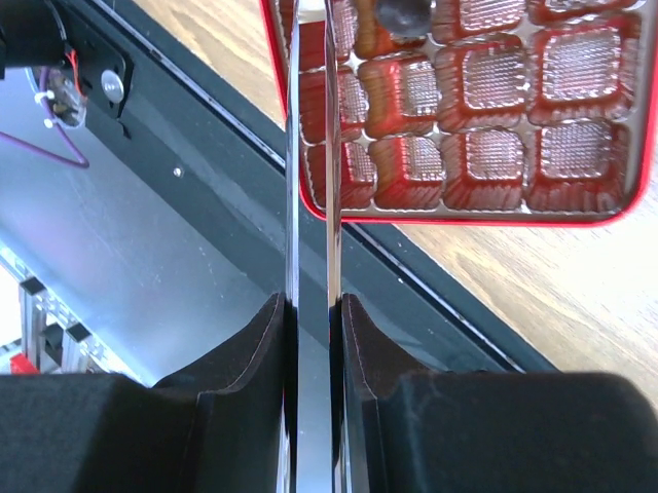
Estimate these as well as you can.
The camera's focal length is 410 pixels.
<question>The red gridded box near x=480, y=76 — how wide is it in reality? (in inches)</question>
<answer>I'd say 1.8 in.</answer>
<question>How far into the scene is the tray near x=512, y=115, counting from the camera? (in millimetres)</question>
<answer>Approximately 229 mm.</answer>
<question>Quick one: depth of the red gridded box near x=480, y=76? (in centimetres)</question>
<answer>Roughly 22.9 cm from the viewpoint.</answer>
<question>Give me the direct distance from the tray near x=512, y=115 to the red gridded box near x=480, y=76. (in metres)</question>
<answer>Approximately 0.029 m.</answer>
